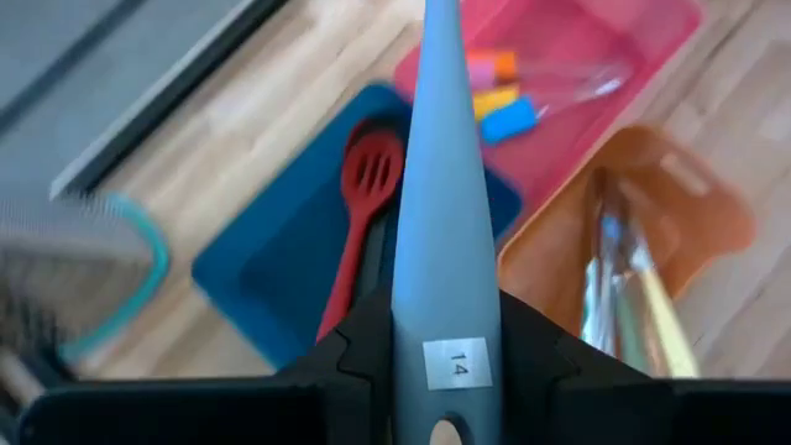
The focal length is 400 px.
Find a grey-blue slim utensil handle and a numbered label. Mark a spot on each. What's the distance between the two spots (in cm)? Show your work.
Grey-blue slim utensil handle: pixel (446, 300), depth ≈ 7.8 cm
Numbered label: pixel (457, 357), depth ≈ 7.3 cm
Offset across the image ≈ 1.0 cm
Depth offset = 7.8 − 7.3 = 0.5 cm
Total distance = √(offset across the image² + depth offset²) = √(1.0² + 0.5²) = 1.1 cm
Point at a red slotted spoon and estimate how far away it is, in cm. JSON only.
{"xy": [372, 172], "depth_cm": 39.3}
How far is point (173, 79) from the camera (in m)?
0.443
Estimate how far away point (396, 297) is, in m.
0.083
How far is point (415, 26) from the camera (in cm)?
45.5
